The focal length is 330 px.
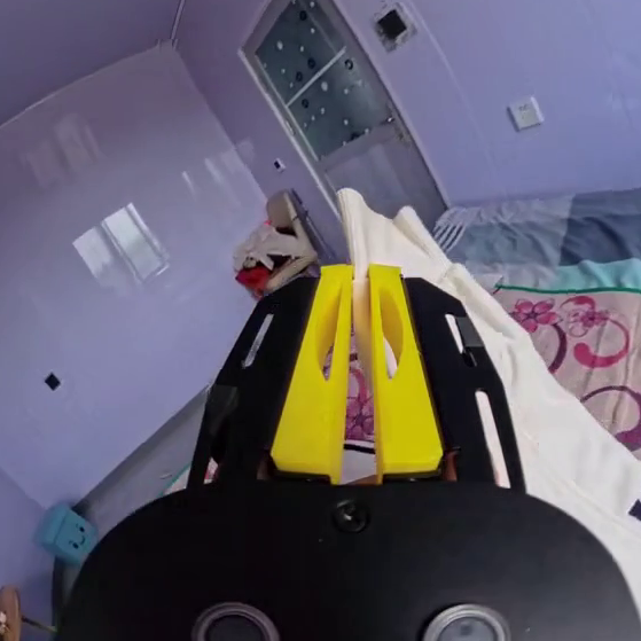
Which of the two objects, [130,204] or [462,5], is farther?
[130,204]

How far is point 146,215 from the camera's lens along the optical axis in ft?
7.68

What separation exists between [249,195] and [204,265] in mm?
724

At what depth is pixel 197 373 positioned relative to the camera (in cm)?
264.8

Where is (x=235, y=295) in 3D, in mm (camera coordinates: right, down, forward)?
(-722, -199, 2728)

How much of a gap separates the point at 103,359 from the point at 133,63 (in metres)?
2.50

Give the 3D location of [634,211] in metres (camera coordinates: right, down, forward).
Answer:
(0.924, -0.288, 0.635)

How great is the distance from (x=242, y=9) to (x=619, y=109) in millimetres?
2145

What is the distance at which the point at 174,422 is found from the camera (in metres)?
2.54

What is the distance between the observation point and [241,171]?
104.26 inches

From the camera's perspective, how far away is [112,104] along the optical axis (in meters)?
2.05

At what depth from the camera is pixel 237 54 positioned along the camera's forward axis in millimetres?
1753

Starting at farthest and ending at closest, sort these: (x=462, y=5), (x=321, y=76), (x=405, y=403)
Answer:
(x=321, y=76)
(x=462, y=5)
(x=405, y=403)

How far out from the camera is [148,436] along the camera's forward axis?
2488 millimetres

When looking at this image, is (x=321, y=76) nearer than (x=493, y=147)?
No

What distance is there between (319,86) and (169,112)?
1.60 meters

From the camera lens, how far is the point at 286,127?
6.333 ft

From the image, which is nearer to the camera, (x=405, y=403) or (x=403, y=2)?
(x=405, y=403)

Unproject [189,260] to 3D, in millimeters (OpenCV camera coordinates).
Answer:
(-1077, -456, 2542)

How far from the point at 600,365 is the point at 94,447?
123.08 inches

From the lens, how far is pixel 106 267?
7.340 feet

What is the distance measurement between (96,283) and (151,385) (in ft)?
2.95

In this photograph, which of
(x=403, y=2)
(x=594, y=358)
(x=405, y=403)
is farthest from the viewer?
(x=403, y=2)
